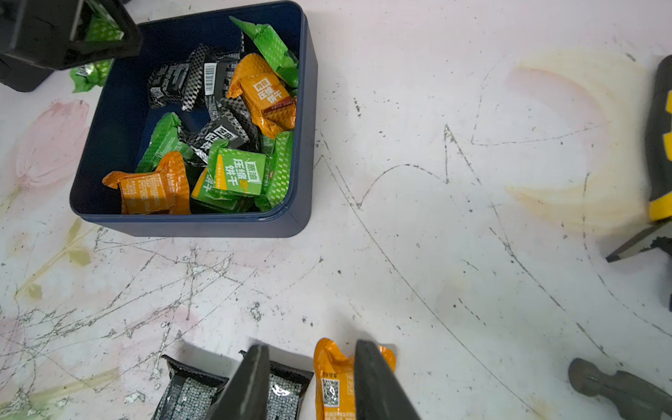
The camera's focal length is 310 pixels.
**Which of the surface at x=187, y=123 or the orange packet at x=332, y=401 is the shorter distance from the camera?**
The orange packet at x=332, y=401.

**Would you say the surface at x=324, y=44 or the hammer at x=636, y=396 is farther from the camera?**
The surface at x=324, y=44.

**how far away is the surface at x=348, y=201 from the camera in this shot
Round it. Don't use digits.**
Ten inches.

